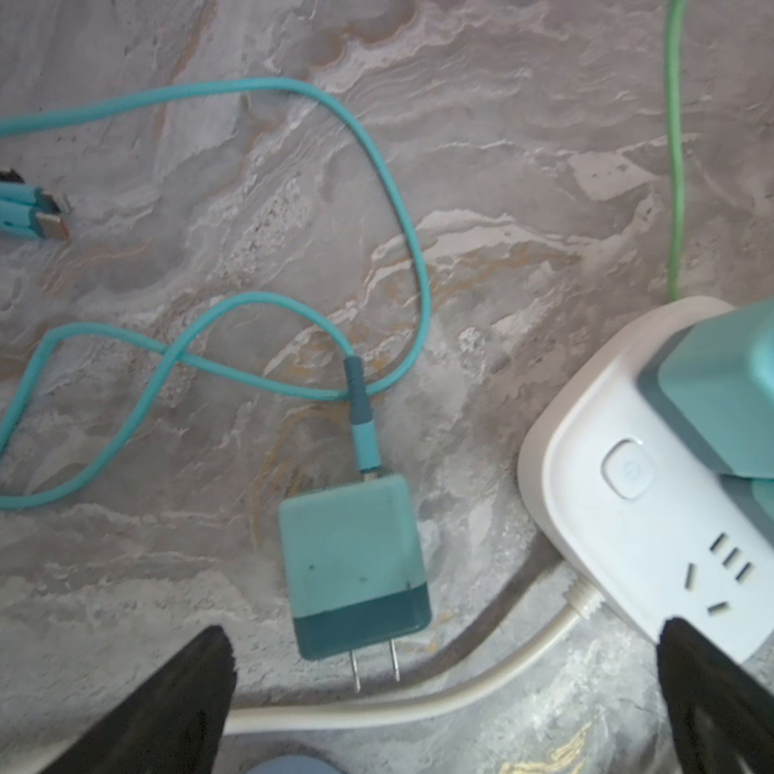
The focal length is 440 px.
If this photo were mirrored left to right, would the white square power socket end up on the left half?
yes

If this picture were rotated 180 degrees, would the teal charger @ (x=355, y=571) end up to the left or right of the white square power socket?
right

